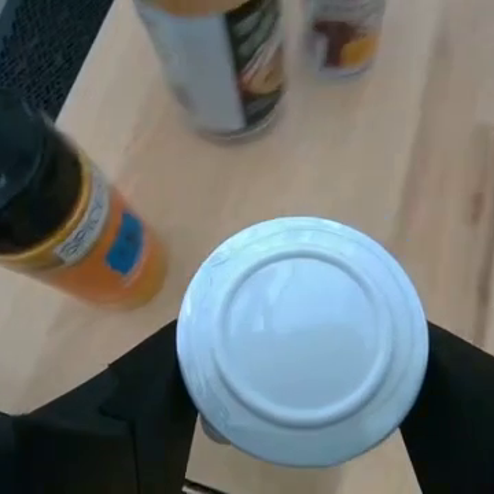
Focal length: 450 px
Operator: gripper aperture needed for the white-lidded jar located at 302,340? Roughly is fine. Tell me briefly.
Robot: Something like 44 millimetres.
